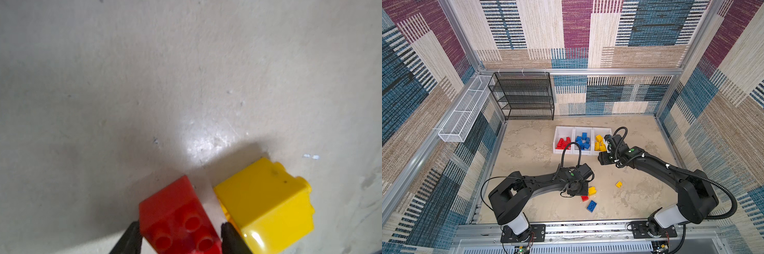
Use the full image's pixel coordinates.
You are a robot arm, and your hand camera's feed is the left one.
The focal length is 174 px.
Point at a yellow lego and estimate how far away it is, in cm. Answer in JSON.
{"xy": [265, 207], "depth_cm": 8.6}
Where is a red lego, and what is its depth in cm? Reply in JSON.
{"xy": [176, 212], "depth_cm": 8.3}
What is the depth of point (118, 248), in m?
0.07
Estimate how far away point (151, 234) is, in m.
0.08
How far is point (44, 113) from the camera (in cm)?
7.5
